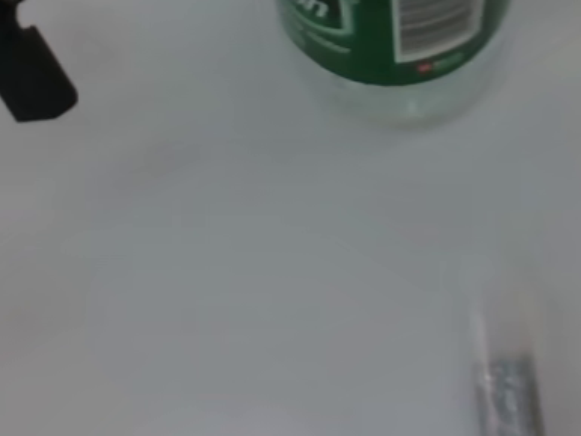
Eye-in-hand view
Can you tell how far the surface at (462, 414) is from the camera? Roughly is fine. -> The distance between the lens and the surface at (462, 414) is 22 centimetres.
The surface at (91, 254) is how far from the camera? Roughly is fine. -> The surface at (91, 254) appears at a camera distance of 24 centimetres.
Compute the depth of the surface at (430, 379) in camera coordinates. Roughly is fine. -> From where the picture was taken, the surface at (430, 379) is about 22 centimetres away.
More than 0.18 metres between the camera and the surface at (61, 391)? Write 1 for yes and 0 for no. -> 1
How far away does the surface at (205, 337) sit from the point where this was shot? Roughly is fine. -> The surface at (205, 337) appears at a camera distance of 23 centimetres.
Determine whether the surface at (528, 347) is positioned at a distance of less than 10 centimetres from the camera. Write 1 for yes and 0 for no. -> 0
